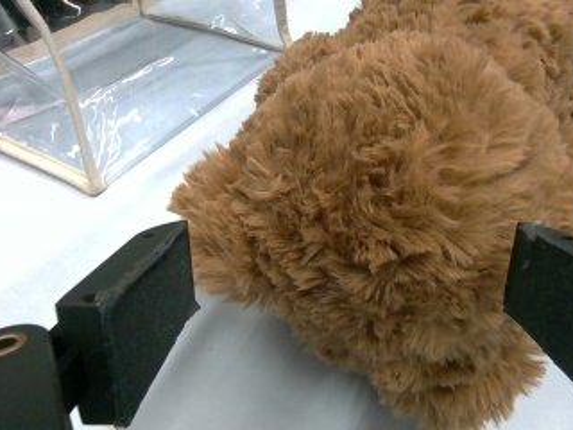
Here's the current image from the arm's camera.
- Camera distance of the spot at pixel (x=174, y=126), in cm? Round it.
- About 32 cm
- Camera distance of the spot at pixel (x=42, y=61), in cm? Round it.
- About 40 cm
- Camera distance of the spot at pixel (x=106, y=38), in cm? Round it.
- About 43 cm
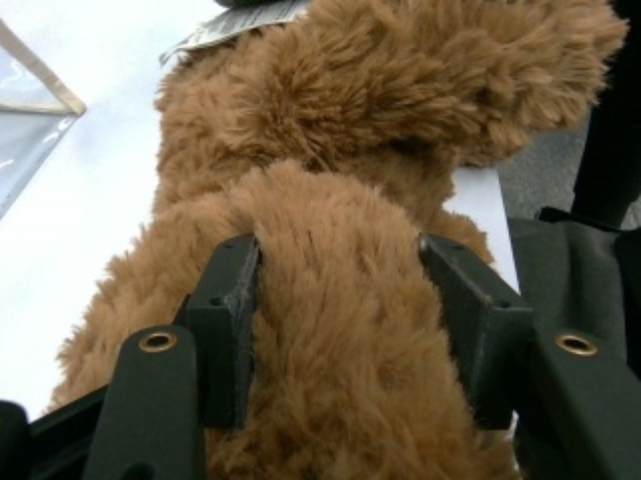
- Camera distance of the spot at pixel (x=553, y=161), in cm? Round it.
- About 117 cm
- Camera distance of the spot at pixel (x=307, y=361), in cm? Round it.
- About 8 cm
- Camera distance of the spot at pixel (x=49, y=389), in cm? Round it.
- About 20 cm
